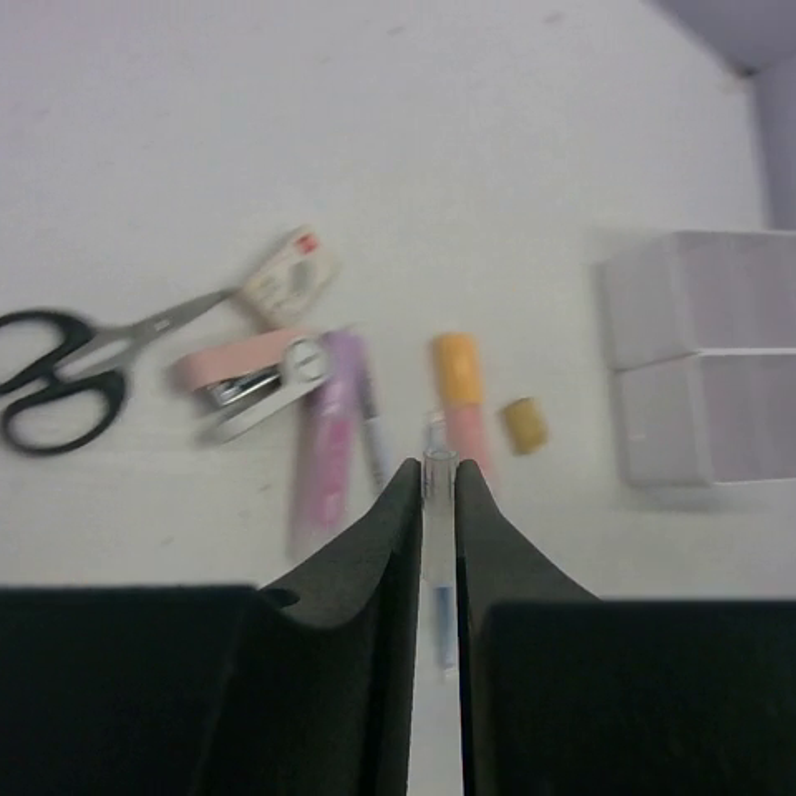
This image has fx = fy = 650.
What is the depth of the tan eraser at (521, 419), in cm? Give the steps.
Real size ≈ 3.3 cm
Edge pixels: (514, 402), (535, 449)
Apparent size = √((535 − 514)² + (449 − 402)²) = 51 px
Distance = focal length × real size ÷ apparent size = 650 × 3.3 ÷ 51 = 42.1 cm
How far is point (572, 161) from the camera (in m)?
0.528
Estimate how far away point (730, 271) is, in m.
0.486
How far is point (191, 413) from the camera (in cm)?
29.7
